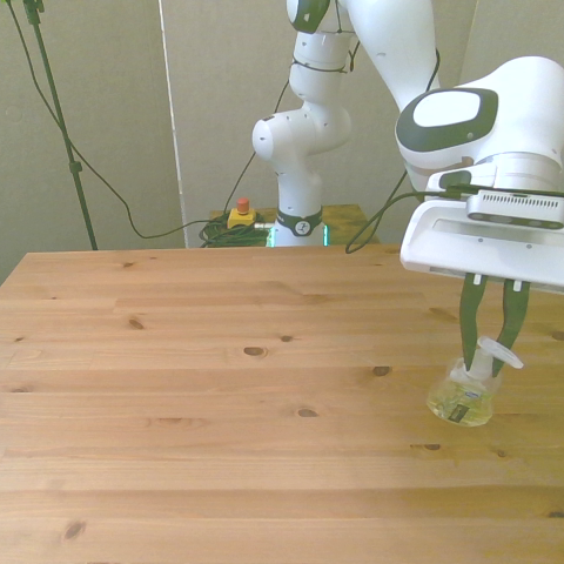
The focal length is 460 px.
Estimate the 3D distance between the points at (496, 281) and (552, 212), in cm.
8.6
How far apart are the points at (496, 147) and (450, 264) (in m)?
0.133
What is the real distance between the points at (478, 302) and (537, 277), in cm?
5.7
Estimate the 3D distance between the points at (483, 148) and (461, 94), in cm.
6.4
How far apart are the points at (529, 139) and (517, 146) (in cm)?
1.3
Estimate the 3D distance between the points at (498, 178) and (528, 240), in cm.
7.0
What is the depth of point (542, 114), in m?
0.470
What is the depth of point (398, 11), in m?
0.607
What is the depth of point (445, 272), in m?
0.514
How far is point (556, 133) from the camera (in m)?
0.470
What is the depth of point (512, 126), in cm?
48.2
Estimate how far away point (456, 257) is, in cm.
48.7
